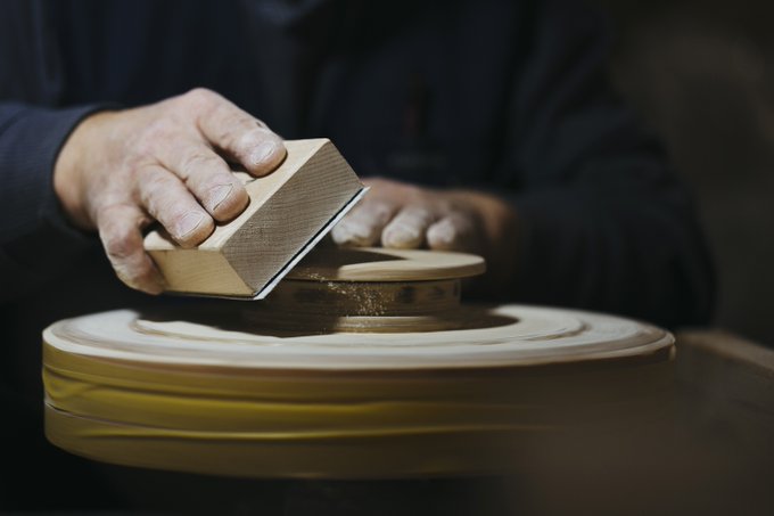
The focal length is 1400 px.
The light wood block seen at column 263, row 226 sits 0.711 m from the camera.
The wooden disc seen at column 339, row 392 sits 0.657 m from the camera.
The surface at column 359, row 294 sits 0.760 m from the camera.
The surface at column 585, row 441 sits 0.689 m from the camera.
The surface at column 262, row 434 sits 0.661 m from the camera.
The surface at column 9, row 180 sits 0.875 m from the camera.
